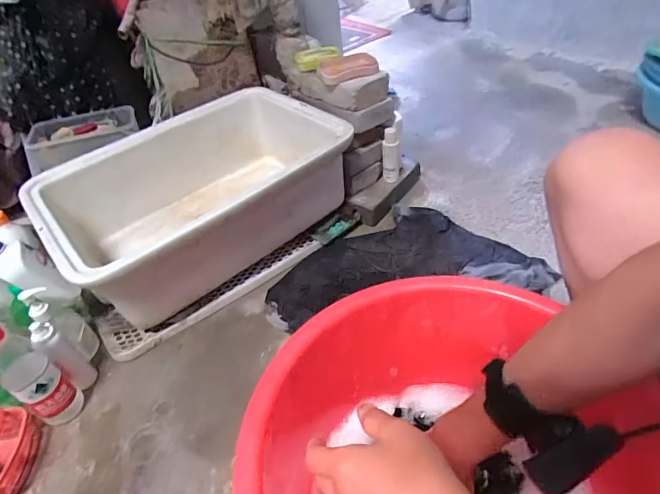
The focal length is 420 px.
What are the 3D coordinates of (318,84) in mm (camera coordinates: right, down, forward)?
(-25, -356, 925)

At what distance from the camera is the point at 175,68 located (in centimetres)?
99.0

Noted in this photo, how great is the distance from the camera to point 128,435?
2.183 feet

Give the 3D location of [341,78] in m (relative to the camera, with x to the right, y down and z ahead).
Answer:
(0.025, -0.355, 0.888)

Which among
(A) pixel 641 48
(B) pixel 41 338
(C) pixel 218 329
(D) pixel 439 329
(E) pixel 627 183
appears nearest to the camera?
(E) pixel 627 183

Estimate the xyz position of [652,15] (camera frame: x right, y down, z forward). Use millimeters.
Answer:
(1001, -718, 1308)

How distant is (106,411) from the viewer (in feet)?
2.284

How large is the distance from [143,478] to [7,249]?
43.7cm

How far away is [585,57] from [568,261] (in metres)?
1.407

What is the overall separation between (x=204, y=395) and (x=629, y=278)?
2.105ft

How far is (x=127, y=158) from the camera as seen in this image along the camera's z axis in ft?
3.048

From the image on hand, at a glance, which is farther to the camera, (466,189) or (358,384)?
(466,189)

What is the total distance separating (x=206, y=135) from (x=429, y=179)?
57.5 cm

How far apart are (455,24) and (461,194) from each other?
116.3 centimetres

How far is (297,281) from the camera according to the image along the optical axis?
862mm

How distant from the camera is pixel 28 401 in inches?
24.41

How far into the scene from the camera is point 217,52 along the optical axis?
0.991m

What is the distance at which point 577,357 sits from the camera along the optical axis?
0.295 meters

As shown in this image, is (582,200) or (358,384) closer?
(582,200)

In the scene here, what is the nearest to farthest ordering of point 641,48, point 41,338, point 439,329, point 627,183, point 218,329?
point 627,183 < point 439,329 < point 41,338 < point 218,329 < point 641,48

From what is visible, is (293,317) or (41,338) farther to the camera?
(293,317)

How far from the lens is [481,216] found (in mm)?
970

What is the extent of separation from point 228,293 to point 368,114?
1.598 ft
